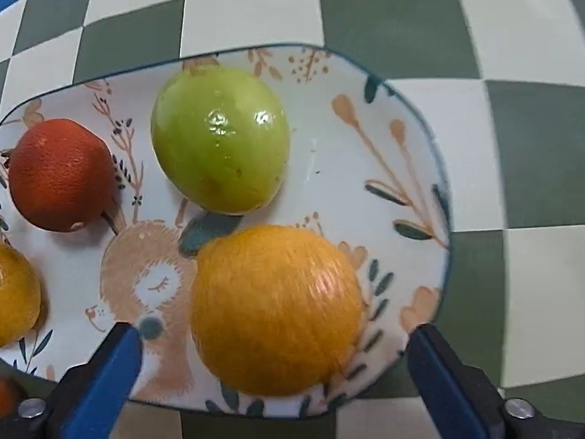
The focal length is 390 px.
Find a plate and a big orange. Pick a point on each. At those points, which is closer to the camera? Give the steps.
Plate: pixel (408, 149), depth ~ 14.7 cm
Big orange: pixel (276, 309), depth ~ 11.2 cm
Depths: 11.2 < 14.7
Closer: big orange
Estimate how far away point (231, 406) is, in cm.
14.8
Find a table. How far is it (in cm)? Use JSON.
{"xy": [558, 124], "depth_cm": 15.4}
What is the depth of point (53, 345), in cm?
18.4
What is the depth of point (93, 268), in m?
0.191
